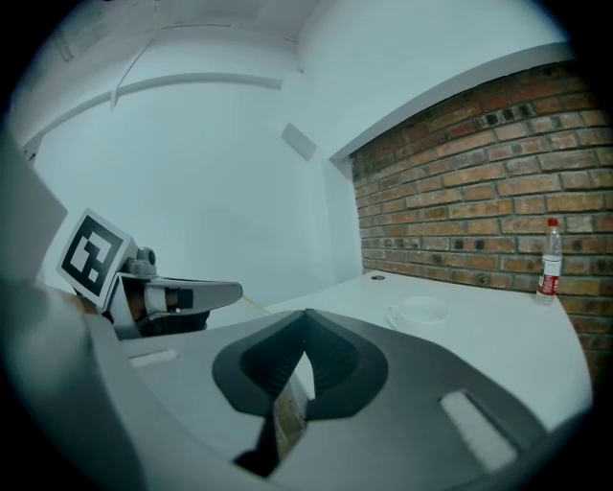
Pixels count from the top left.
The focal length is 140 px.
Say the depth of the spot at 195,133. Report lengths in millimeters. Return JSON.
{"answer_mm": 570}
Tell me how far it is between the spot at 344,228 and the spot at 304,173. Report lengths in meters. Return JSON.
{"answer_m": 0.417}
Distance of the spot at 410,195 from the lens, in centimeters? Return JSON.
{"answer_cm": 52.3}
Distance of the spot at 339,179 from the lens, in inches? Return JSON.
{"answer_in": 30.6}
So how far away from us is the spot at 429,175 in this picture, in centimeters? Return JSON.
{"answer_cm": 43.4}
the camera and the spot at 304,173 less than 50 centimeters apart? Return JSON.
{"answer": false}
